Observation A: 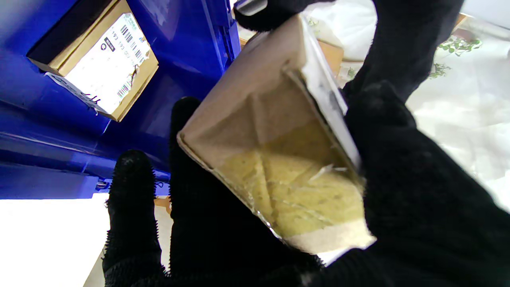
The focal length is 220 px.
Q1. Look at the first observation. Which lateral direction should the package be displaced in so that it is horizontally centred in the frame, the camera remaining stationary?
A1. right

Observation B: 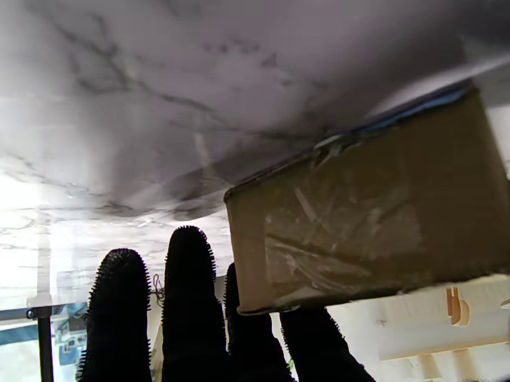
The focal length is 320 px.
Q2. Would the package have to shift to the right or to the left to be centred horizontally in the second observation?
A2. left

